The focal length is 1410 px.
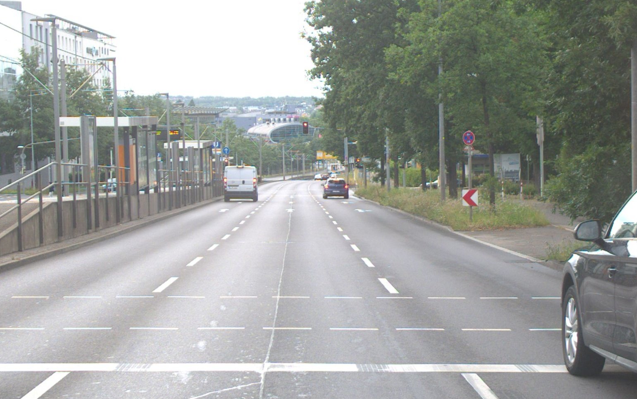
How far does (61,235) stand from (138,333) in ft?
58.7

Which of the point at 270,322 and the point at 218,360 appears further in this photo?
the point at 270,322

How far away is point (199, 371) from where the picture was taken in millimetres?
11518

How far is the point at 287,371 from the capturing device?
1161 centimetres

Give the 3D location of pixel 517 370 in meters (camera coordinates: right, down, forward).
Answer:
(1.66, 1.41, 11.79)

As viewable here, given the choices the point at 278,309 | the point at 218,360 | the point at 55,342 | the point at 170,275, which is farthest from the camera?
the point at 170,275

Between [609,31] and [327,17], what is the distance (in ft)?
111

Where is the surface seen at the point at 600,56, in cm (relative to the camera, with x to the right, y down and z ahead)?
(523, -262, 2635)

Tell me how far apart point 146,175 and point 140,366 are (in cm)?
3767

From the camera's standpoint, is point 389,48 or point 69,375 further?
point 389,48

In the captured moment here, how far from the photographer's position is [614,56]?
996 inches

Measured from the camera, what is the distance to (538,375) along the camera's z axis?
37.9 feet

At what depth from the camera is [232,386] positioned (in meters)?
10.7

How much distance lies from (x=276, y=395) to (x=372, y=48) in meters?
47.4

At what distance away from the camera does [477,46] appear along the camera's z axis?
43.4 meters

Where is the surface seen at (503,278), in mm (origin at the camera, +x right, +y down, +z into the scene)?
(2979, 1272, 22835)

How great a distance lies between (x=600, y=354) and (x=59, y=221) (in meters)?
22.3

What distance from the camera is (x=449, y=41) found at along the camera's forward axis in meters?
44.4

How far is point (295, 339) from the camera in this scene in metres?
14.0

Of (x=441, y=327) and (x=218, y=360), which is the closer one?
(x=218, y=360)

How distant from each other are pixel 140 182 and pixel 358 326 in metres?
32.2

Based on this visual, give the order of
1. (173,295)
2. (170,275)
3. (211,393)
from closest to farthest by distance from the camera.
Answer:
1. (211,393)
2. (173,295)
3. (170,275)

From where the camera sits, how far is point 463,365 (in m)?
12.2
